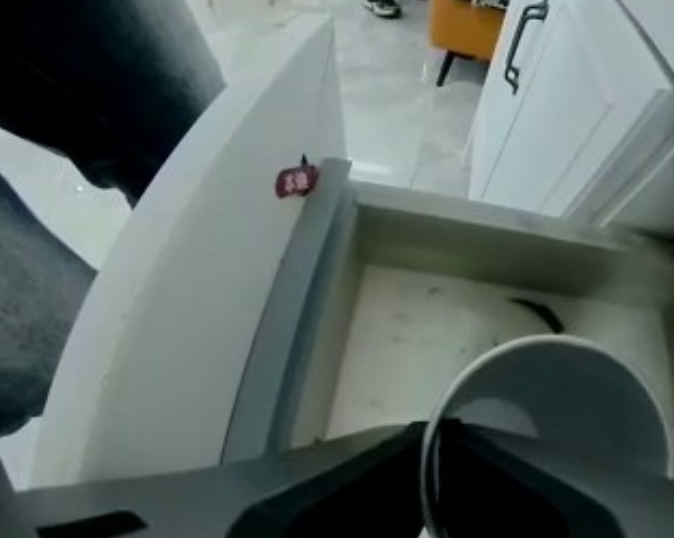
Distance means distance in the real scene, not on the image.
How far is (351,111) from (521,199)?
91.6cm

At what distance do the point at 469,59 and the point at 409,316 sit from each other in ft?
4.58

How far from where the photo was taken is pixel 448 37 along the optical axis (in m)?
0.89

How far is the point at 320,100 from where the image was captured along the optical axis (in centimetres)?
12.5

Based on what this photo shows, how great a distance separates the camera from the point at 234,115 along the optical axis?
0.277ft

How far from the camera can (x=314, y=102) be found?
0.12 meters

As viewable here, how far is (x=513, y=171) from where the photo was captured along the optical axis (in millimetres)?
323

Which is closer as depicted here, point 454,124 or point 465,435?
point 465,435

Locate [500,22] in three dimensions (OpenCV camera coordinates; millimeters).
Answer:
(454, -781, 765)

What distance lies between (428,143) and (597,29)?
0.84 meters

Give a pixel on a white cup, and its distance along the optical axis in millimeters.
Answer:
[564, 396], 97 millimeters

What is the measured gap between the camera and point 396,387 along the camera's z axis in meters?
0.17

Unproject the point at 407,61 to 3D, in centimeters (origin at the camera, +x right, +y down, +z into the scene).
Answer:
(23.9, -84.0, 115.1)

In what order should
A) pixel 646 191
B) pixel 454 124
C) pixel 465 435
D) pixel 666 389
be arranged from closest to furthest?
pixel 465 435
pixel 646 191
pixel 666 389
pixel 454 124

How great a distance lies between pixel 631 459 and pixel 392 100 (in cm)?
117.9

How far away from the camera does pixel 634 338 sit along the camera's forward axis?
150mm

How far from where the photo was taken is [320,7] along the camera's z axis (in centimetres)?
144.1

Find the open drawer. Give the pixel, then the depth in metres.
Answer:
(394, 314), 0.188 metres

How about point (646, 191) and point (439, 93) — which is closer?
point (646, 191)
